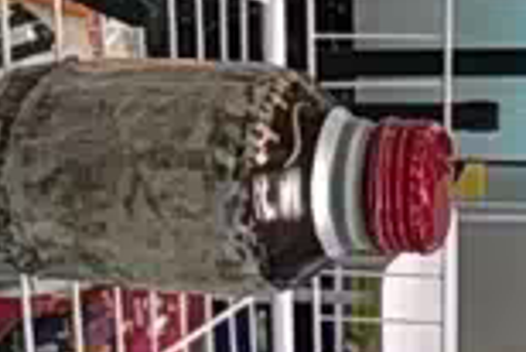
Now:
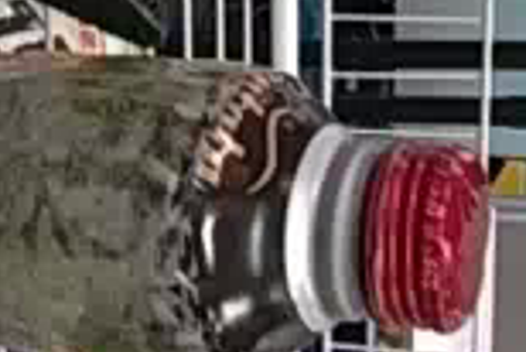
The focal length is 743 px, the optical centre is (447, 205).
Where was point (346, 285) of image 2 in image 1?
[356, 224]
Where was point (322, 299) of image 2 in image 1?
[339, 235]
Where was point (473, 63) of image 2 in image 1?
[434, 70]
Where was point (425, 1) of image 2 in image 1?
[383, 14]
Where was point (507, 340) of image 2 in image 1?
[472, 338]
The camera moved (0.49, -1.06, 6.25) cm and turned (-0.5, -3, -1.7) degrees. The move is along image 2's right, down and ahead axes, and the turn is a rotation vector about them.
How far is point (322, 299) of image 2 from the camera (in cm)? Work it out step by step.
Same point in image 1: (339, 235)
Lens distortion: small
Corrected for the turn = (339, 235) rotated by (0.5, 3, 1.7) degrees = (378, 226)
Shift in y = 226 − 299 = -73 px
Pixels from centre = 226 − 205 = 21 px
Depth = (focal length × move down − pixels from centre × move ahead) / shift = (743 × (-1.06) − 21 × 6.25) / (-73) = (-787.58 − 131.25) / (-73) = -918.83 / (-73) = 12.6 cm
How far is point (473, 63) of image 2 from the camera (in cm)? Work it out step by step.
Same point in image 1: (434, 70)
Lens distortion: small
Corrected for the turn = (434, 70) rotated by (0.5, 3, 1.7) degrees = (477, 63)
Shift in x = 477 − 473 = 4 px, too small to triangulate
Depth by eye ≈ 125.5 cm
